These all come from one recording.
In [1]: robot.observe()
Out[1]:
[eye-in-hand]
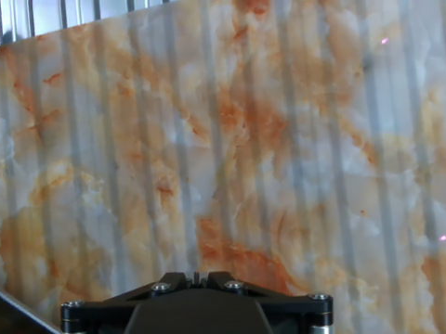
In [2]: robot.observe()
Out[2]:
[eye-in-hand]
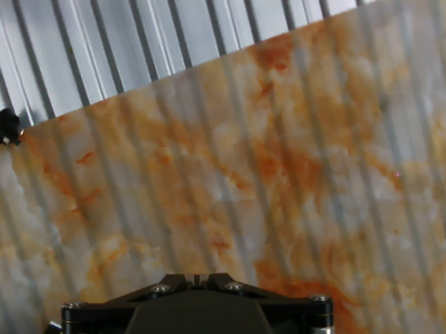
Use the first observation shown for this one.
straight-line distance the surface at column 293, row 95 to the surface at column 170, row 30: 151 mm
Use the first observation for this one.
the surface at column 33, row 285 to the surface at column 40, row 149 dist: 153 mm
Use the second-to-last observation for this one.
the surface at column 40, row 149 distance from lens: 468 mm
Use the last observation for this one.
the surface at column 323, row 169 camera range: 490 mm
